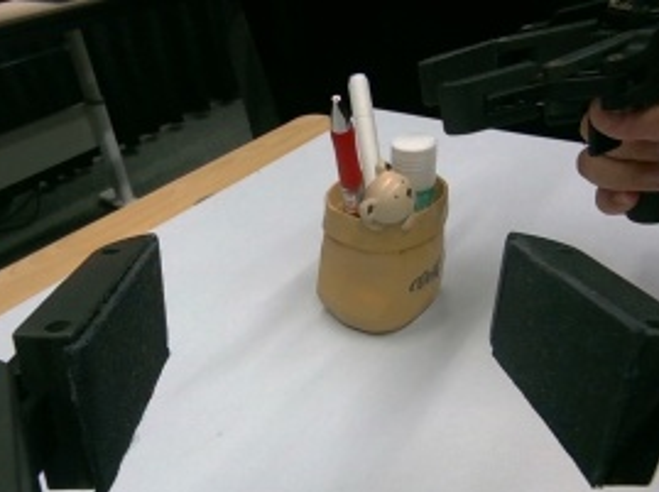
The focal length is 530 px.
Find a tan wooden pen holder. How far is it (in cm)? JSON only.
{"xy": [383, 265], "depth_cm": 30.1}
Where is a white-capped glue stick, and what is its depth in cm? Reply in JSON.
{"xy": [415, 162], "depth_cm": 29.4}
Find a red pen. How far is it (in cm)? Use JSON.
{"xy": [344, 155], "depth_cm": 26.1}
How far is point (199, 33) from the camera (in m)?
2.528
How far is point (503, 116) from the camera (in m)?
0.235
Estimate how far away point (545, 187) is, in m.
0.456
